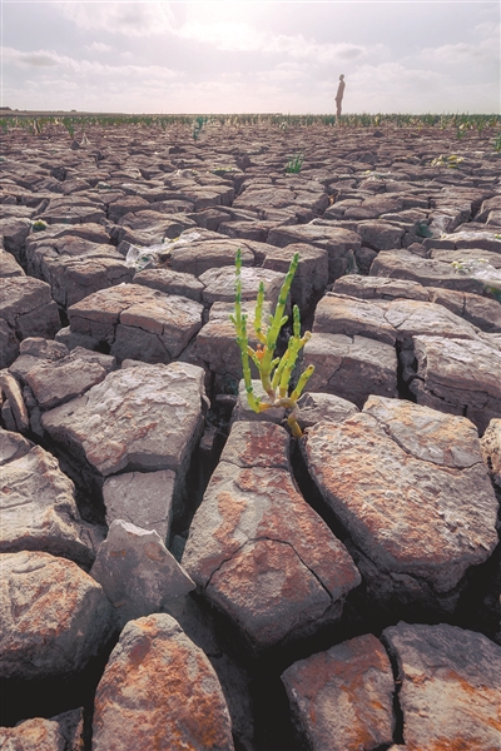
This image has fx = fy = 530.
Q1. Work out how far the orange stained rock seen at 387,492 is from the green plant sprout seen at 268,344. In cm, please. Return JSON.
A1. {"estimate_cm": 13.6}

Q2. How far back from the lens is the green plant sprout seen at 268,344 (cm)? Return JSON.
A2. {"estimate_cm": 39.6}

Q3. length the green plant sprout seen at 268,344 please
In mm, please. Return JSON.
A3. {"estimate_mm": 148}

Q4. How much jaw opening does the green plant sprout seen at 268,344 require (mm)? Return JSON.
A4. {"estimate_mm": 50}

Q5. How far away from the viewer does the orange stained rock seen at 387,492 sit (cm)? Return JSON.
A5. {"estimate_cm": 33.2}

